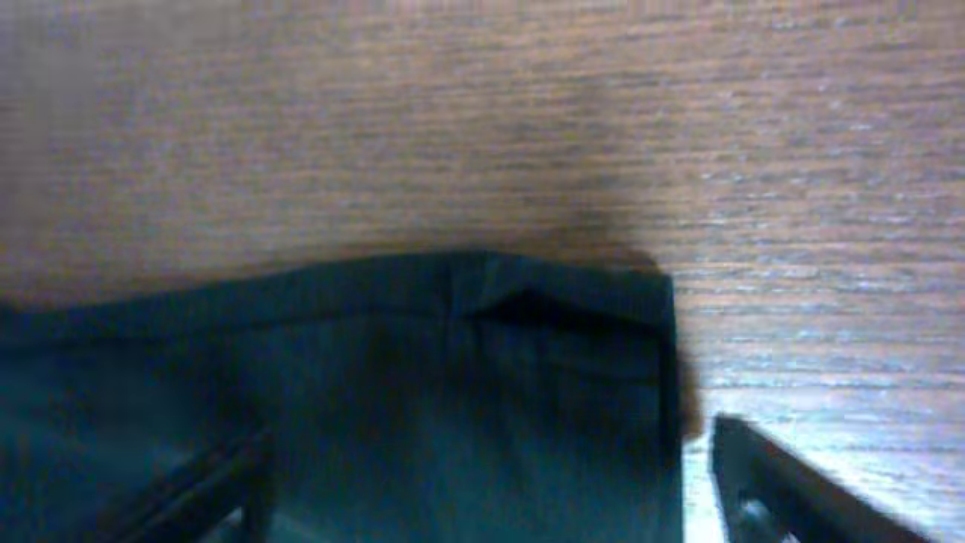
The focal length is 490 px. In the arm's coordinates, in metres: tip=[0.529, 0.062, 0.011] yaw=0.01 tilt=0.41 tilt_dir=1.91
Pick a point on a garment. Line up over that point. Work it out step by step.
Garment: pixel (454, 377)
Where the gripper would land: (486, 422)
Offset right in the image: about -0.008 m
Offset up in the image: about 0.010 m
Image right, in the arm's axes = (cos(yaw), sin(yaw)) = (cos(0.01), sin(0.01)) = (1.000, 0.010)
Image up, in the arm's axes = (-sin(yaw), cos(yaw)) = (-0.010, 1.000)
Move = offset right * image right + offset up * image up = -0.008 * (1.000, 0.010) + 0.010 * (-0.010, 1.000) = (-0.008, 0.010) m
Goal = tip + move = (0.529, 0.062) + (-0.008, 0.010) = (0.521, 0.072) m
Length of the move = sqrt((-0.008)^2 + 0.010^2) = 0.013 m
Lined up before moving (within 0.02 m)? 0.013 < 0.02, so yes
